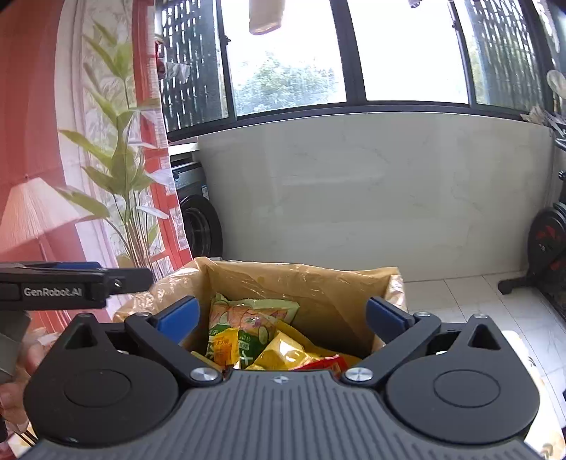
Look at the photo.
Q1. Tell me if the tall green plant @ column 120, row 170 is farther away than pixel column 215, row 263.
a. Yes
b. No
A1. a. Yes

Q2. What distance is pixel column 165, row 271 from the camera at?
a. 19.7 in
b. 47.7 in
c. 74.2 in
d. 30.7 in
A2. d. 30.7 in

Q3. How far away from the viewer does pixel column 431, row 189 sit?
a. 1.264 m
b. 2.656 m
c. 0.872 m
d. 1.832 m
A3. a. 1.264 m

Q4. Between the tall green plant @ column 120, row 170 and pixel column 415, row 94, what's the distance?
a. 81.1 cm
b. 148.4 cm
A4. b. 148.4 cm

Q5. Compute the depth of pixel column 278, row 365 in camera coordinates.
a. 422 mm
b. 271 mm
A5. b. 271 mm

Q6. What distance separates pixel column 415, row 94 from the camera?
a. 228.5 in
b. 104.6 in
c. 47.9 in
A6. c. 47.9 in

